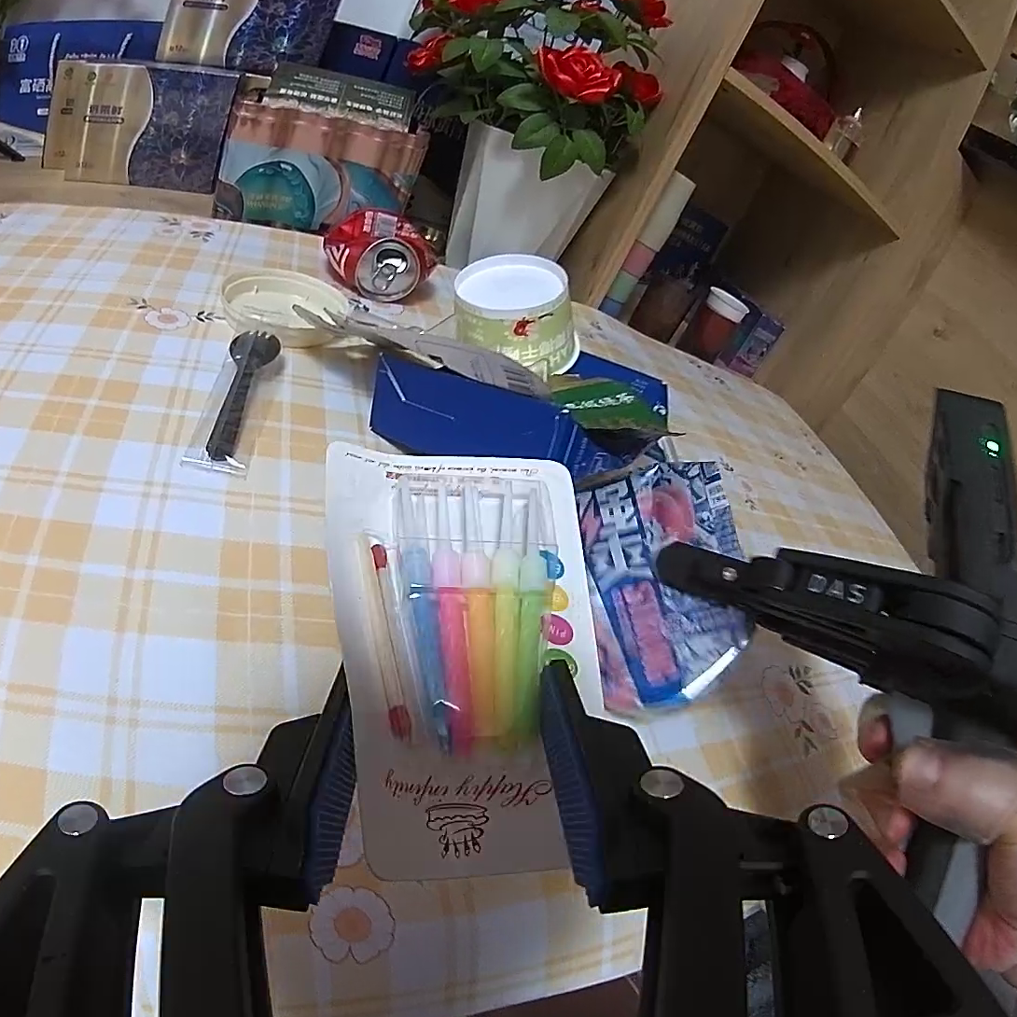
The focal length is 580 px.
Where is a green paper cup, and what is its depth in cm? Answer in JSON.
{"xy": [513, 315], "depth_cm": 31.6}
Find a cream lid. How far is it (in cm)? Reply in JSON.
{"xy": [284, 303], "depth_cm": 37.3}
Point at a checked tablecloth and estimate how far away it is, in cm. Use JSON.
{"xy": [16, 486], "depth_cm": 19.6}
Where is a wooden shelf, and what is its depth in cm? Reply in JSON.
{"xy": [799, 137], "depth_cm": 46.8}
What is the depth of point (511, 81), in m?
0.438
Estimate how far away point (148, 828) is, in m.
0.068
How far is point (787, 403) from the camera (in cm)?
80.1
